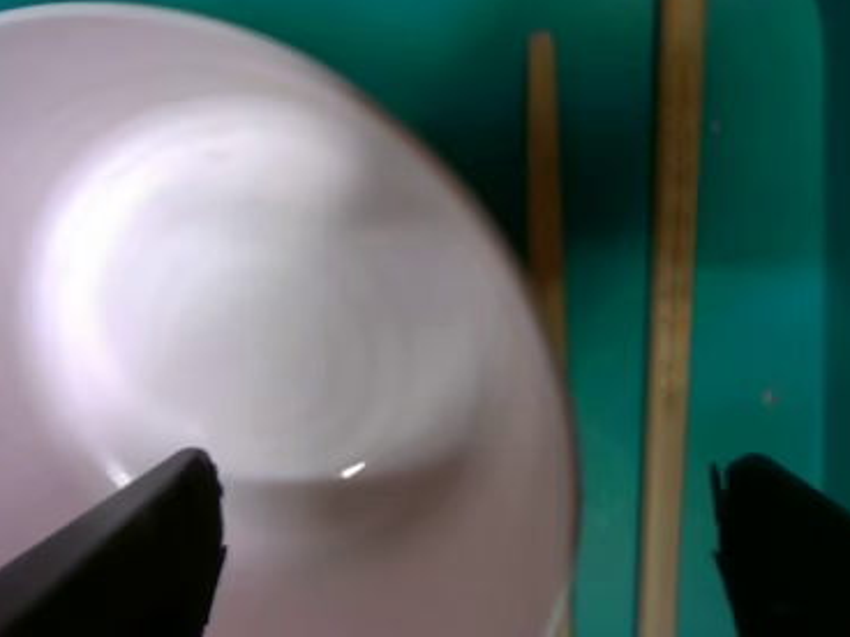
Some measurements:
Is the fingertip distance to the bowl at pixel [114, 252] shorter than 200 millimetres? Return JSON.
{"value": true}
